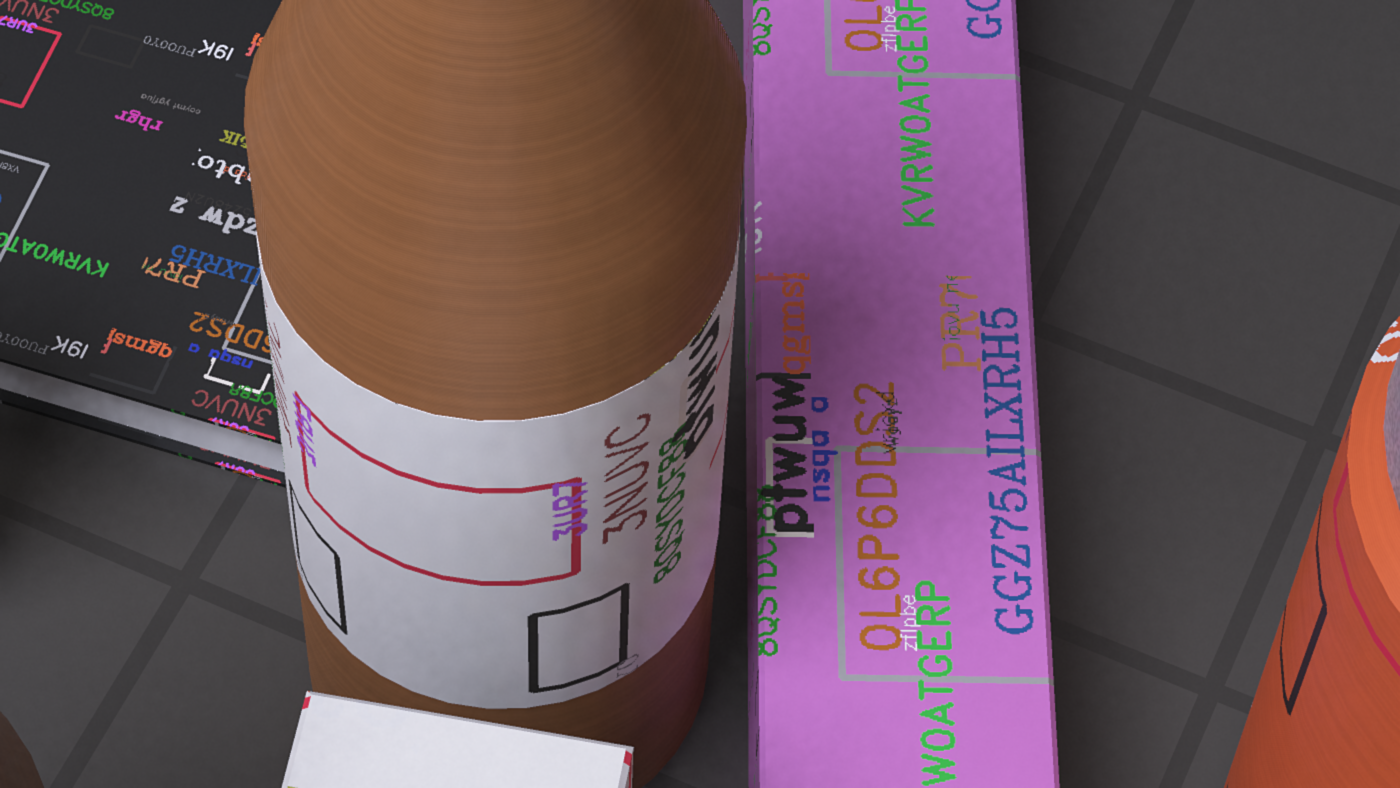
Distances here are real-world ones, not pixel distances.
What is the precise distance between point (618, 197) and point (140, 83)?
7.64 inches

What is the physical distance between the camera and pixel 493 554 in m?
0.479

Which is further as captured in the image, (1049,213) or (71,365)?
(1049,213)

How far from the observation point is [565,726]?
52.3 cm

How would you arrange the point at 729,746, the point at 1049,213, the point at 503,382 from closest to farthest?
1. the point at 503,382
2. the point at 729,746
3. the point at 1049,213

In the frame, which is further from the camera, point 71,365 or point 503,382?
point 71,365

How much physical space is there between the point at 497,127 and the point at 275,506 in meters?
0.173

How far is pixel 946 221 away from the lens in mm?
567

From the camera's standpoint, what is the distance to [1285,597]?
1.885ft

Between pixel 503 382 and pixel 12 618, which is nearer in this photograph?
pixel 503 382

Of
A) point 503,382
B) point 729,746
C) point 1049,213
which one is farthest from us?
point 1049,213

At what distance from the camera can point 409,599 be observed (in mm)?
494

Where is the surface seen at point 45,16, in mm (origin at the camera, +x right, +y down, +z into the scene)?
(-106, -61, 609)

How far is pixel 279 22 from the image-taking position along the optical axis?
43.7cm

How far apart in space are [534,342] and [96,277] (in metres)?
0.162

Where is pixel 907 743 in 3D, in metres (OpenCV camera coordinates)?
(0.029, 0.048, 0.520)

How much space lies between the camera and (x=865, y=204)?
0.569 meters

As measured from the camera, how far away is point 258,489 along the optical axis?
0.579 metres

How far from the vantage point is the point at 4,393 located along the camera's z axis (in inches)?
23.05

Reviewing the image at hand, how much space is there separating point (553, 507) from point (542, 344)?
0.038 m

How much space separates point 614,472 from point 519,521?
0.045ft

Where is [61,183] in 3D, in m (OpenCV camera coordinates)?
(-0.100, -0.033, 0.591)

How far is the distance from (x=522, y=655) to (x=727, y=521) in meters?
0.082
